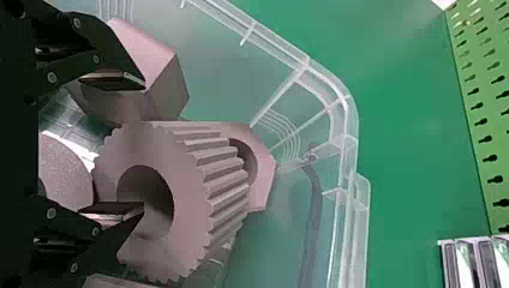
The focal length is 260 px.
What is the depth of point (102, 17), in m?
0.206
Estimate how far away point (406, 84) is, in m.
0.553
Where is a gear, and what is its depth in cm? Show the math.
Location: (168, 165)
Opposite edges: (152, 123), (199, 264)
Span in pixels = √((199 - 152)² + (264 - 123)²) = 149 px
True span ≈ 8.9 cm
Distance from the camera = focal length · true span / span in pixels = 260 · 8.9 / 149 = 15.5 cm
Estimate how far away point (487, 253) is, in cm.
33.0
